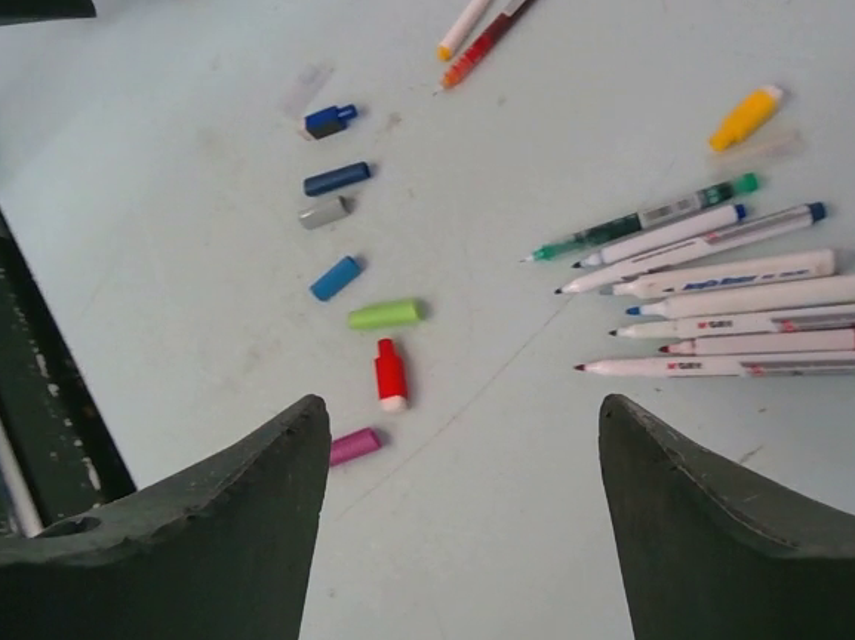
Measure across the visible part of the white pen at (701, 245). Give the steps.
Real size: about 12.6 cm
Opposite edges: (564, 286), (824, 210)
Size in the image = sqrt((824 - 564)^2 + (286 - 210)^2) = 271 px
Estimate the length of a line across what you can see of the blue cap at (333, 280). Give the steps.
Real size: about 3.1 cm
Opposite edges: (316, 295), (357, 261)
Size in the image = sqrt((357 - 316)^2 + (295 - 261)^2) = 53 px
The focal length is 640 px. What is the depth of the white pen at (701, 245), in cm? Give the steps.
Distance = focal length * real size / size in the image = 640 * 12.6 / 271 = 29.8 cm
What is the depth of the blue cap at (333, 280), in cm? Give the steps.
Distance = focal length * real size / size in the image = 640 * 3.1 / 53 = 37.4 cm
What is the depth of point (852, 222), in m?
0.299
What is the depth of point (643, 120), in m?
0.349
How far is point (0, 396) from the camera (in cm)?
44.2
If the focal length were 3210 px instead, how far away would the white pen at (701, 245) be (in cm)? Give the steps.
Distance = focal length * real size / size in the image = 3210 * 12.6 / 271 = 149.2 cm
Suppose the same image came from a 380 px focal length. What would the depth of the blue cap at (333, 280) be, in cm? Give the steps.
Distance = focal length * real size / size in the image = 380 * 3.1 / 53 = 22.2 cm
